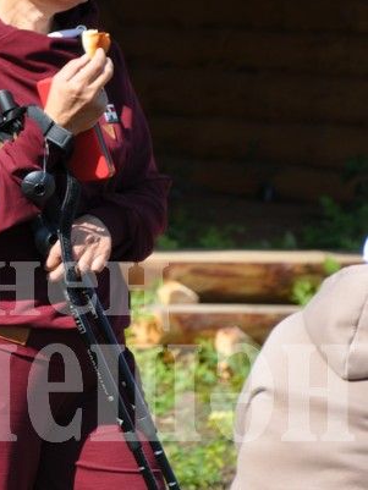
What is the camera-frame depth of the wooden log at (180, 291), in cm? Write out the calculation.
Edges: (156, 298), (198, 296)
True span across the view ≈ 20.5 cm
Span in pixels = √((198 − 156)² + (298 − 296)²) = 42 px
Focal length ≈ 3100 px
Distance from the camera = focal length × true span / span in pixels = 3100 × 20.5 / 42 = 1513.1 cm
